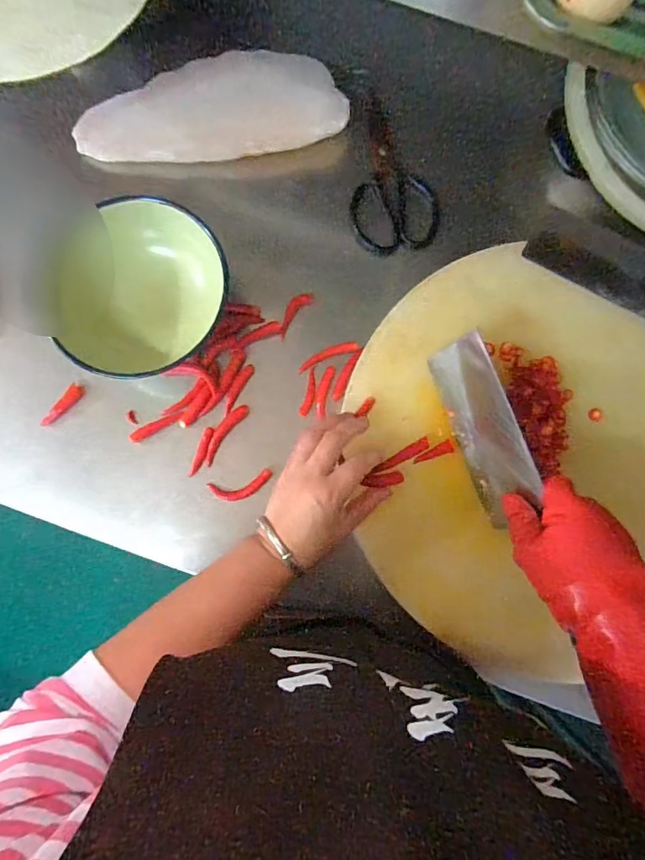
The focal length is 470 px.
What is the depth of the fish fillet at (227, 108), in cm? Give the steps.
Edges: (71, 134), (337, 88)
Real size ≈ 31.4 cm
Size in the image = √((337 − 71)² + (134 − 88)²) = 270 px
Distance from the camera = focal length × real size / size in the image = 470 × 31.4 / 270 = 54.7 cm
